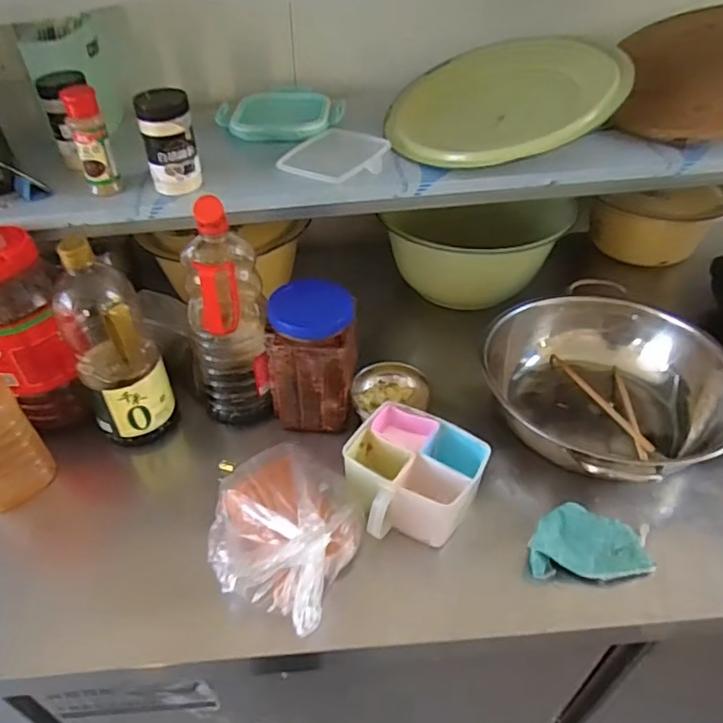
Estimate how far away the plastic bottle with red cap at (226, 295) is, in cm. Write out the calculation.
Edge pixels: (210, 194), (239, 425)
Physical size ≈ 29.7 cm
Apparent size = √((239 - 210)² + (425 - 194)²) = 233 px
Focal length ≈ 580 px
Depth = focal length · physical size / apparent size = 580 · 29.7 / 233 = 73.9 cm
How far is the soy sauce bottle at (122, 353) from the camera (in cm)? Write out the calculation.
Edge pixels: (69, 235), (151, 442)
Physical size ≈ 28.5 cm
Apparent size = √((151 - 69)² + (442 - 235)²) = 223 px
Depth = focal length · physical size / apparent size = 580 · 28.5 / 223 = 74.1 cm
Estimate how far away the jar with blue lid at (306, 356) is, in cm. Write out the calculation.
Edge pixels: (311, 278), (314, 432)
Physical size ≈ 20.3 cm
Apparent size = √((314 - 311)² + (432 - 278)²) = 154 px
Depth = focal length · physical size / apparent size = 580 · 20.3 / 154 = 76.5 cm
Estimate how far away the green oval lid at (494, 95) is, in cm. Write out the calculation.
Edge pixels: (383, 133), (634, 70)
Physical size ≈ 35.4 cm
Apparent size = √((634 - 383)² + (133 - 70)²) = 259 px
Depth = focal length · physical size / apparent size = 580 · 35.4 / 259 = 79.3 cm
